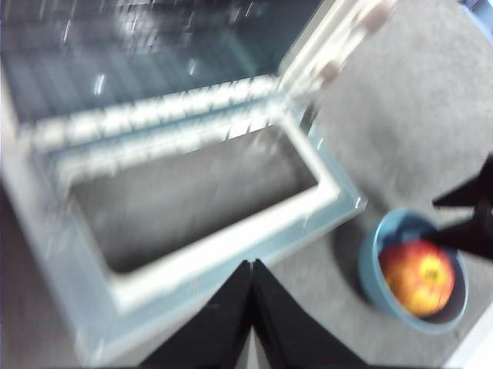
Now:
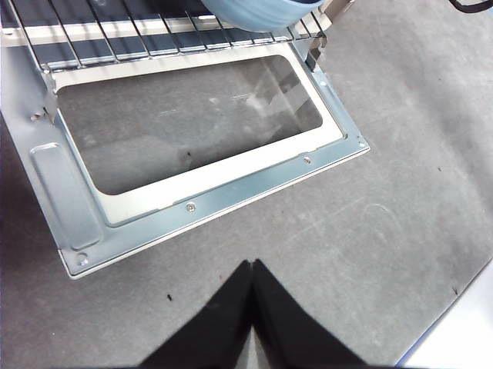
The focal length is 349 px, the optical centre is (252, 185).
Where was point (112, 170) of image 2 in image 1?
[120, 249]
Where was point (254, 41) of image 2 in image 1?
[249, 108]
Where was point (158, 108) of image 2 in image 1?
[162, 181]
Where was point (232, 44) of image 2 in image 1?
[227, 114]
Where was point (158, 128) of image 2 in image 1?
[162, 201]
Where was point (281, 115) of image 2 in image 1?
[280, 173]
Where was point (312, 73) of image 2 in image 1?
[307, 133]
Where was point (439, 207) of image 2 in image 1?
hidden
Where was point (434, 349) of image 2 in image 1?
out of view
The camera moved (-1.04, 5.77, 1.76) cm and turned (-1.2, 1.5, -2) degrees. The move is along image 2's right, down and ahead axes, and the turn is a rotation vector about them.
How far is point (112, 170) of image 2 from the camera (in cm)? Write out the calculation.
In image 1: (120, 249)
Lens distortion: small
Corrected for the turn = (120, 249) rotated by (1.2, -1.5, 2) degrees = (108, 237)
Shift in y = 237 - 170 = 67 px
Pixels from centre = 237 - 185 = 52 px
Depth = (focal length × move down - pixels from centre × move ahead) / shift = (349 × 5.77 - 52 × 1.76) / 67 = (2013.73 - 91.52) / 67 = 1922.21 / 67 = 28.7 cm
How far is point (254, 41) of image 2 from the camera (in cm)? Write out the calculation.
In image 1: (249, 108)
Lens distortion: small
Corrected for the turn = (249, 108) rotated by (1.2, -1.5, 2) degrees = (243, 100)
Shift in y = 100 - 41 = 59 px
Pixels from centre = 100 - 185 = -85 px
Depth = (focal length × move down - pixels from centre × move ahead) / shift = (349 × 5.77 - (-85) × 1.76) / 59 = (2013.73 - (-149.6)) / 59 = 2163.33 / 59 = 36.7 cm
